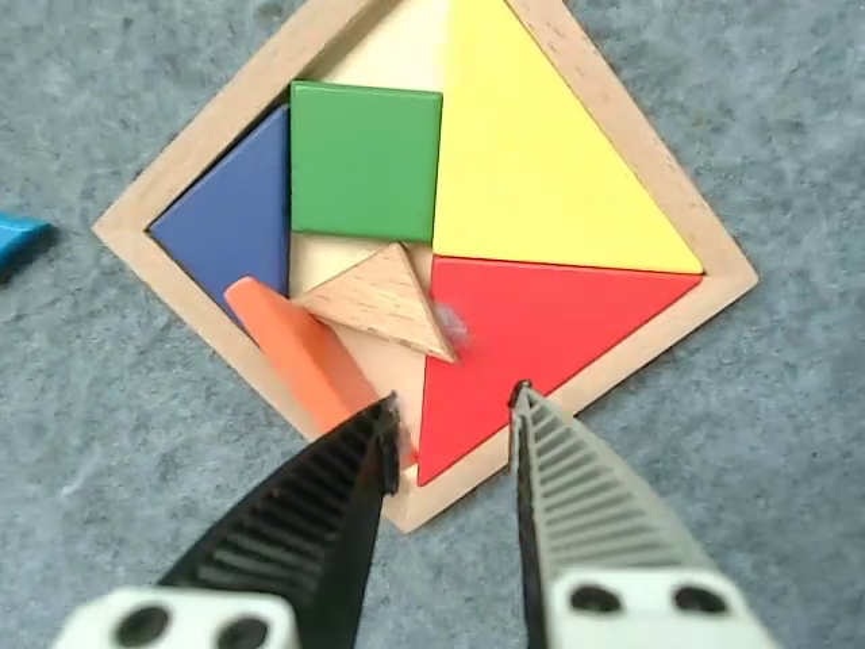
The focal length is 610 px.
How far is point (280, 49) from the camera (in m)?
0.14
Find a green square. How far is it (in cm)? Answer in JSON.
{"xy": [366, 161], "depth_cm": 14.7}
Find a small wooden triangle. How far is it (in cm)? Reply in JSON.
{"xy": [372, 299], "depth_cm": 15.7}
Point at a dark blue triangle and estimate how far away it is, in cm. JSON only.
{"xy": [231, 223], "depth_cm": 15.4}
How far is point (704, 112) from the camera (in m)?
0.15
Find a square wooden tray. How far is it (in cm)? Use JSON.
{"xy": [649, 168], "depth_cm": 14.7}
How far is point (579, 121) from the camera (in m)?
0.14
